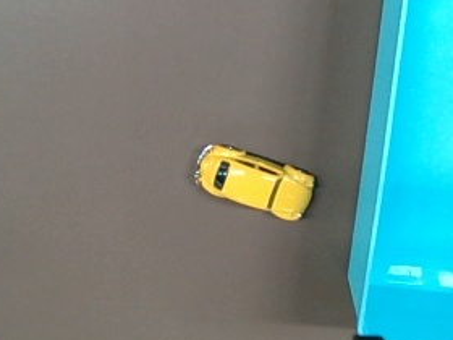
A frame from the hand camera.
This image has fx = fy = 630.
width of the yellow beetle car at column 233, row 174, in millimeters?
45 mm

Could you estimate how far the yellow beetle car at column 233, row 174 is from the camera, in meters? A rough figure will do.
0.56 m

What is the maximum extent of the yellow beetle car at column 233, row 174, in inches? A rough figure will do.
4 in

